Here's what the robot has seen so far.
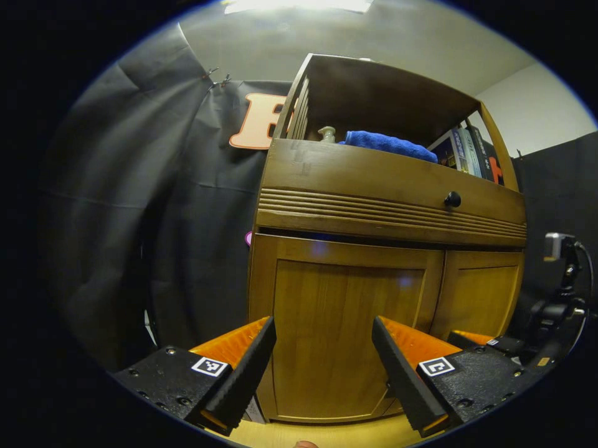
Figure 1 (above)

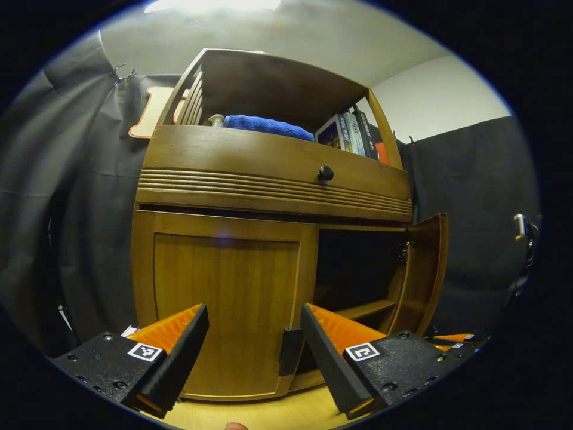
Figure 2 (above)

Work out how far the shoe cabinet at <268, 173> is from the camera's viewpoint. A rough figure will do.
It's about 10 inches away.

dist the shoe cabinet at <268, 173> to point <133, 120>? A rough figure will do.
I'd say 26 inches.

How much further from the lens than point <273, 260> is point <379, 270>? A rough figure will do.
About 7 inches.

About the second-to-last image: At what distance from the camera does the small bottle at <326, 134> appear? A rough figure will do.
I'd say 20 inches.

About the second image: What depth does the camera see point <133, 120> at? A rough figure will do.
Estimated at 18 inches.

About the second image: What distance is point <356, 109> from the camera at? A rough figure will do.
Close to 22 inches.

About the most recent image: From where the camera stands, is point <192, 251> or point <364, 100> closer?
Point <192, 251> is closer.

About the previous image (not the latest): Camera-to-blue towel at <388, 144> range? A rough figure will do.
Approximately 11 inches.

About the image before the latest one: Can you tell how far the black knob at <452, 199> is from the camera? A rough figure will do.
About 9 inches from the camera.

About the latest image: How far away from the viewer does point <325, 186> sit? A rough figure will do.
Maybe 12 inches.

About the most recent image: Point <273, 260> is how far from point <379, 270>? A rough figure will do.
I'd say 13 inches.

